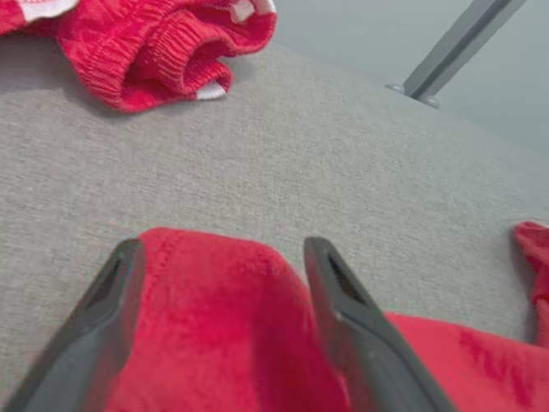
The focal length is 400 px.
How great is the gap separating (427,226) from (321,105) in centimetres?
10.9

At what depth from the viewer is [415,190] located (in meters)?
0.269

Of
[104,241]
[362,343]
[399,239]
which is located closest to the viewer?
[362,343]

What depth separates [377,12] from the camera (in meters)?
0.592

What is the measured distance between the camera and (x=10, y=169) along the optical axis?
0.511 feet

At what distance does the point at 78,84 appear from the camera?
0.199 m

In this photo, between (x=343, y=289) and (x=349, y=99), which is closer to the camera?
(x=343, y=289)

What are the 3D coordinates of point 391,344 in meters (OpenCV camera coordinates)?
(0.021, 0.026, 0.075)

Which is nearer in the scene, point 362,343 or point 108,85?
point 362,343

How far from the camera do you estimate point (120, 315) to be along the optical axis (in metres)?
0.079

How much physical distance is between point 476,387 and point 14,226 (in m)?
0.180

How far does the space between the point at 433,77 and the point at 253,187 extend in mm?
580

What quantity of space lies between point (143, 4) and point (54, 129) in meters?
0.075

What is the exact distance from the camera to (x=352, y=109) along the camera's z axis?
30.6cm

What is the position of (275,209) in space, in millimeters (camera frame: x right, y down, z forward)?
(0, 2, 205)

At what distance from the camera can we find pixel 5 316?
0.125 m

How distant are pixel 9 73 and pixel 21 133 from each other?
41 mm

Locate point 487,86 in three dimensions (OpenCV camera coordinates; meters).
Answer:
(0.348, -0.196, 0.695)

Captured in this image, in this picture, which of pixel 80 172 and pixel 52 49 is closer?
pixel 80 172

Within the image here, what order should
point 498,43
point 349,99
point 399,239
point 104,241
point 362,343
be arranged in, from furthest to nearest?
point 498,43
point 349,99
point 399,239
point 104,241
point 362,343

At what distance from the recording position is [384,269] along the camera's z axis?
0.694 ft

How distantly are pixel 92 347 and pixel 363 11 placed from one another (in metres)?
0.621

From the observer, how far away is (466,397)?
14.3 cm
